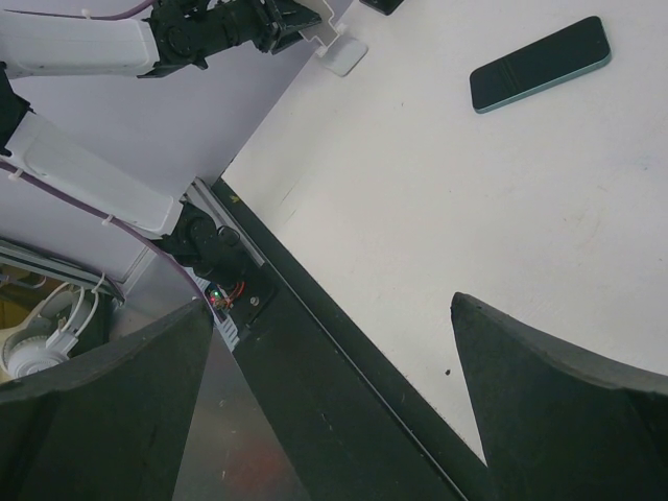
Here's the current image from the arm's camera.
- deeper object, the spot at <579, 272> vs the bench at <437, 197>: the bench at <437, 197>
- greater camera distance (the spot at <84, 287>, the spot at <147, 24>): the spot at <84, 287>
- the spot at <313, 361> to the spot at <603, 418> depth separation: 17.3 in
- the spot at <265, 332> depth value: 22.5 in
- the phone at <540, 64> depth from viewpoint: 18.4 in
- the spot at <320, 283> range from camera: 21.7 in
